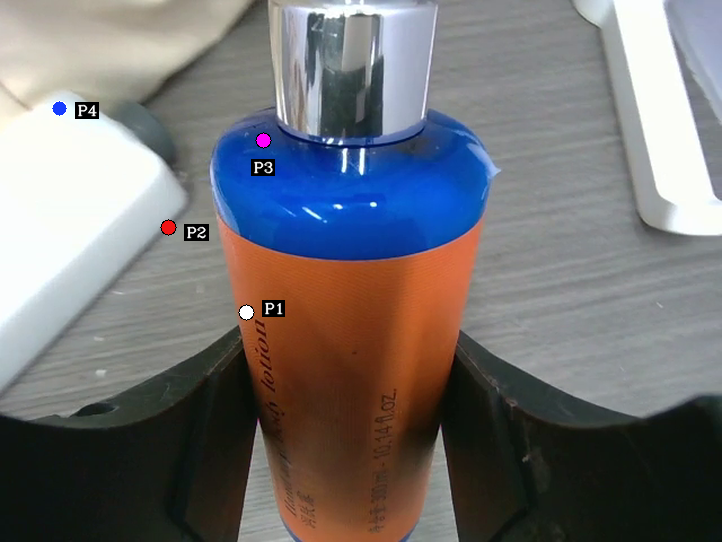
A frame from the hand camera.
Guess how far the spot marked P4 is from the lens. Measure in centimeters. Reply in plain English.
It's roughly 21.7 centimeters from the lens.

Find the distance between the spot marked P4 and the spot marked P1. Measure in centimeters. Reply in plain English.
roughly 19.6 centimeters

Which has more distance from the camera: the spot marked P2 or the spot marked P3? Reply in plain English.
That would be the spot marked P2.

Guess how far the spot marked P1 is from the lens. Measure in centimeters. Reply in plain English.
Approximately 9.3 centimeters.

